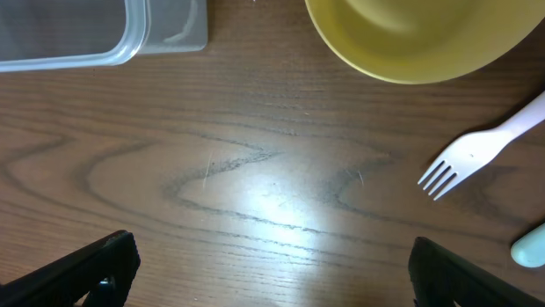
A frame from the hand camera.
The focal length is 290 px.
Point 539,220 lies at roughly 0.198 m from the camera.
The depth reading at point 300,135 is 0.215 m.
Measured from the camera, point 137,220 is 0.271 m away.
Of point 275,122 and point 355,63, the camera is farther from point 275,122.
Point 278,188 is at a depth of 0.232 m.
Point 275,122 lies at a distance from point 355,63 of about 0.080 m.
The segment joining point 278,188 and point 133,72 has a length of 0.150 m.
